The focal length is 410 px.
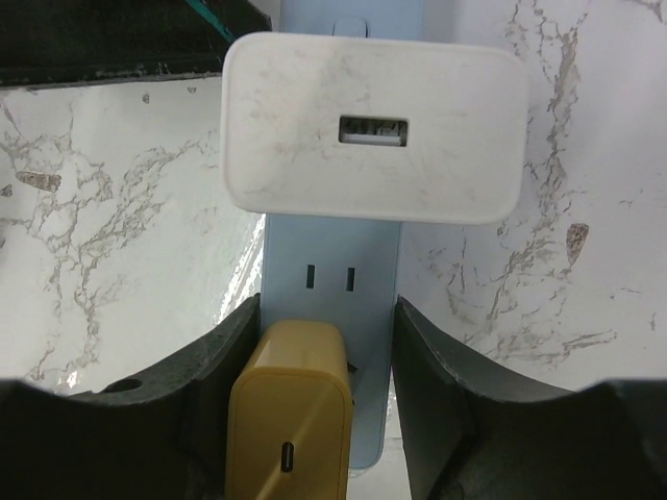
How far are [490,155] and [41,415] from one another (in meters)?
0.073

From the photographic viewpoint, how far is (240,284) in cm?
18.2

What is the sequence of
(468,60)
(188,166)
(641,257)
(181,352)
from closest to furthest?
1. (468,60)
2. (181,352)
3. (641,257)
4. (188,166)

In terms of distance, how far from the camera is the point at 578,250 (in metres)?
0.150

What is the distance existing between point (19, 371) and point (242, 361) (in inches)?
7.42

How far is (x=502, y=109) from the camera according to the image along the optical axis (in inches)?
2.80

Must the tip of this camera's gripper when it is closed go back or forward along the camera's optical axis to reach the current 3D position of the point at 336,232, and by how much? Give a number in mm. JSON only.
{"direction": "back", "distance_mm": 39}

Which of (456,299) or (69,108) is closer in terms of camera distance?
(456,299)

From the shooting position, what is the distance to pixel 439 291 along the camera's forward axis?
16.4 cm

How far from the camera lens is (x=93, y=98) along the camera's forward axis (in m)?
0.184

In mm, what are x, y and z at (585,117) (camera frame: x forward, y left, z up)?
(143, -90, 47)

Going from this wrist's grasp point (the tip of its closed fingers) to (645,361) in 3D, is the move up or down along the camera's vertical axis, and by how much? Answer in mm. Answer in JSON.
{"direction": "down", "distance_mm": 21}

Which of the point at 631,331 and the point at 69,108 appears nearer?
the point at 631,331

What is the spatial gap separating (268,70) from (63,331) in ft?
0.662

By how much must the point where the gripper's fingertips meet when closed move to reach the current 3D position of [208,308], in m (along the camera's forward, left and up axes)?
(0.039, 0.055, -0.006)

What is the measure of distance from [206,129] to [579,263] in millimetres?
159

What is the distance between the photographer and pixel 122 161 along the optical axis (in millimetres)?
186

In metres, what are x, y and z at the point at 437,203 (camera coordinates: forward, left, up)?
(0.072, -0.019, 0.008)

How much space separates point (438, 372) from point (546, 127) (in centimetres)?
11.0

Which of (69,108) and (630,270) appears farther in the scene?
(69,108)

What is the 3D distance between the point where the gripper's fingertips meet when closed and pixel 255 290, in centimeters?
4.5

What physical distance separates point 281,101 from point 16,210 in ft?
0.656

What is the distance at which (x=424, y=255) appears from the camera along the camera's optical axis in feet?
0.534

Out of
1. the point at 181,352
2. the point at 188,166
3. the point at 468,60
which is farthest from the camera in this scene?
the point at 188,166

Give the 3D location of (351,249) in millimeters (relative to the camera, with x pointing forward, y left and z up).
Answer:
(110, -5, 0)

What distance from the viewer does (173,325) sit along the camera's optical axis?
7.61 inches

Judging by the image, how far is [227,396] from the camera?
9.2 centimetres
